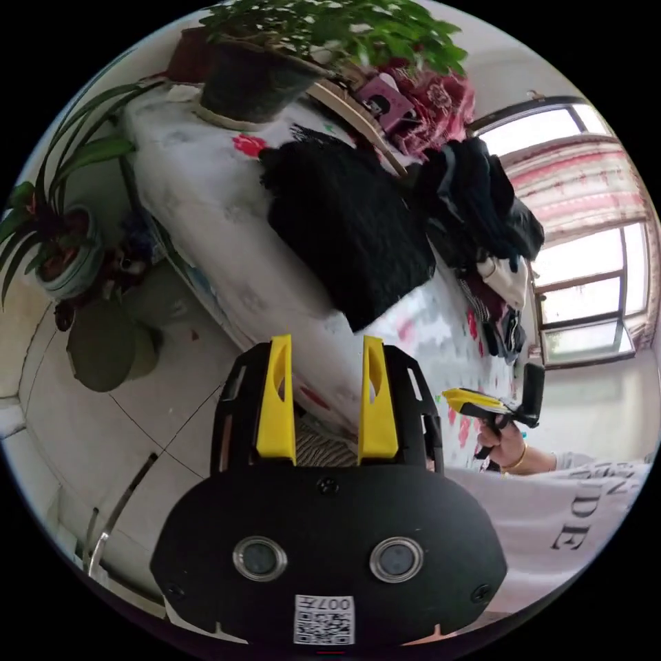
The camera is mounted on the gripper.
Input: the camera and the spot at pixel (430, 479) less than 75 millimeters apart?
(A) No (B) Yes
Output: B
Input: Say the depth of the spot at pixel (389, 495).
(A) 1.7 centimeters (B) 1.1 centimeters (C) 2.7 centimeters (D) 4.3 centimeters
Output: D
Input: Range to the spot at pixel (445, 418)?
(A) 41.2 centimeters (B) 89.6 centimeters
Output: A
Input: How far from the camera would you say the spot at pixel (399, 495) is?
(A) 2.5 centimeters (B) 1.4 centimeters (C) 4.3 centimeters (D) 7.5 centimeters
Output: C
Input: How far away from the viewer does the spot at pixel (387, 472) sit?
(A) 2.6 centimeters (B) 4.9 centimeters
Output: B
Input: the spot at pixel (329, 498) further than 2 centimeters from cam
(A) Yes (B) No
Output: A
